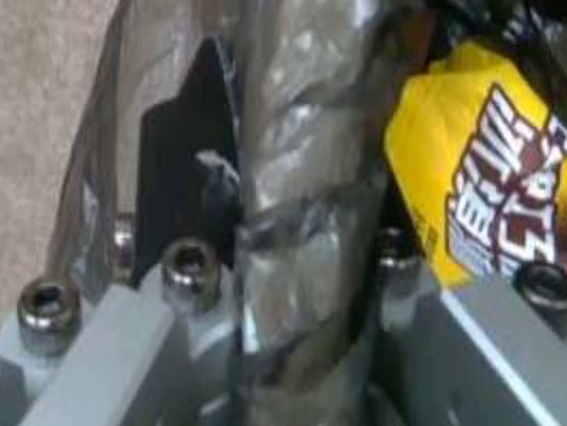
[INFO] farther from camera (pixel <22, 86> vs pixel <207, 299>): pixel <22, 86>
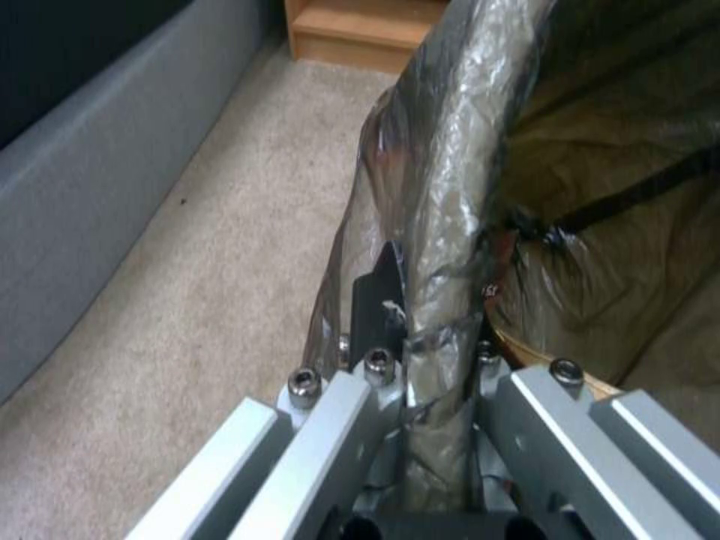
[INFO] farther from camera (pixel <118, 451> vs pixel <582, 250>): pixel <118, 451>
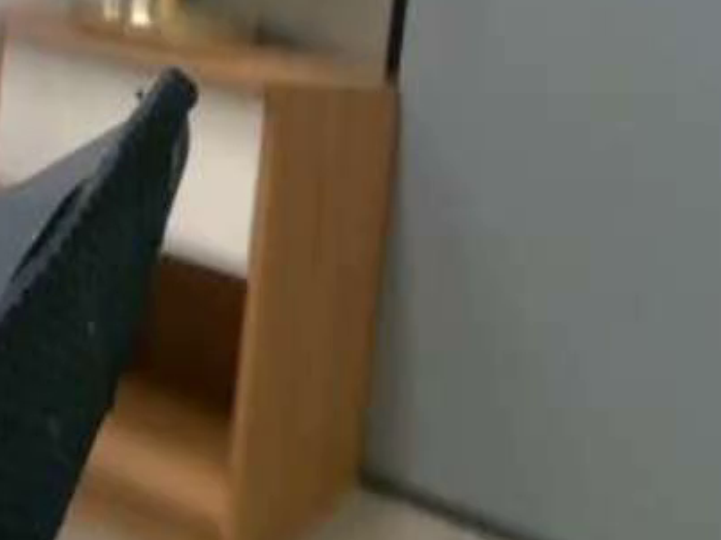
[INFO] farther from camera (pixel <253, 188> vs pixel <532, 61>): pixel <532, 61>
